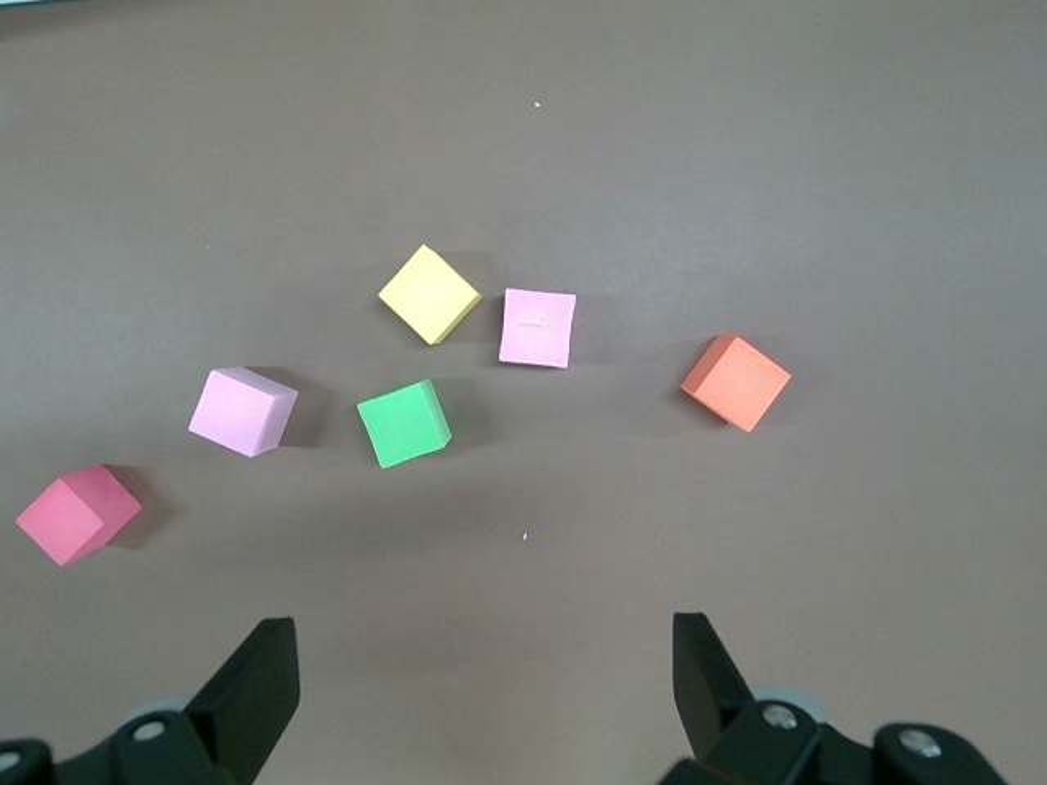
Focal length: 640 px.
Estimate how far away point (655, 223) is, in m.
0.586
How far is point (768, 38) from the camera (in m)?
0.565
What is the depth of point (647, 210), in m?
0.585
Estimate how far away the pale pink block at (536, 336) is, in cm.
55.0
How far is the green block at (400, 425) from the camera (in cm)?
55.7
